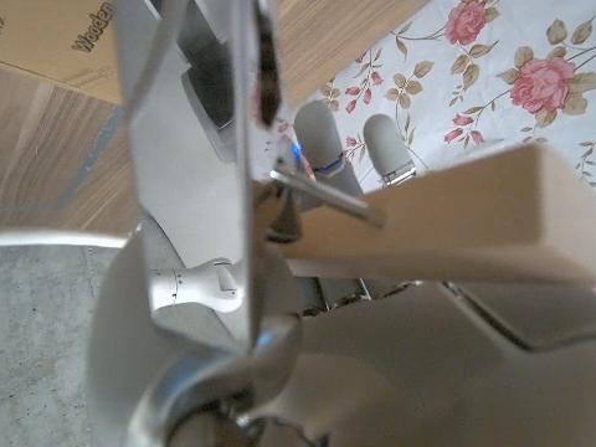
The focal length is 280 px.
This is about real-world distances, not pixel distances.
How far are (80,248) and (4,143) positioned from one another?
0.480 meters

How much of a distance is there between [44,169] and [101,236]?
427 millimetres

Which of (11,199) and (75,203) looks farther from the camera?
(75,203)

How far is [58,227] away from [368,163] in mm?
719

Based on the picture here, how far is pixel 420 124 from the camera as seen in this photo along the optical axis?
0.416 m

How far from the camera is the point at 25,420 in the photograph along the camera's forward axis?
0.562 m

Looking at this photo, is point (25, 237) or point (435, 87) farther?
point (25, 237)

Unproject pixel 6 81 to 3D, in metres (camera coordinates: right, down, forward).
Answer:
(-0.296, -0.133, 0.274)

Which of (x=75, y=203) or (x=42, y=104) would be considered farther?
(x=75, y=203)

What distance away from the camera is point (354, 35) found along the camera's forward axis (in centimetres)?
40.0

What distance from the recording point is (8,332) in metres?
0.585

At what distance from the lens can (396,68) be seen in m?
0.427

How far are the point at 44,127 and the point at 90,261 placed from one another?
524 mm

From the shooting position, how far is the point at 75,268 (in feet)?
2.356

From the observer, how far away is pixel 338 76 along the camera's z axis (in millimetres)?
481

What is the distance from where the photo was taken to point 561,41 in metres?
0.325

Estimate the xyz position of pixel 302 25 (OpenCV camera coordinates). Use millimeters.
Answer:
(5, -225, 348)

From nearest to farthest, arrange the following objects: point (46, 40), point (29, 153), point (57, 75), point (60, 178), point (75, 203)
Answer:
1. point (46, 40)
2. point (57, 75)
3. point (29, 153)
4. point (60, 178)
5. point (75, 203)

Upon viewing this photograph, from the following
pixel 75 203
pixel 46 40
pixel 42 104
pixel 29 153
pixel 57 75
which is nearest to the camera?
pixel 46 40

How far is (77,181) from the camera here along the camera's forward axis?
49.0 cm

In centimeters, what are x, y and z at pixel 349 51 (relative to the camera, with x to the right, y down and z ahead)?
(7.8, -24.1, 43.1)

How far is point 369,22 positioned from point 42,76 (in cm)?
37.5

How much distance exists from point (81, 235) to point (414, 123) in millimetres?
846
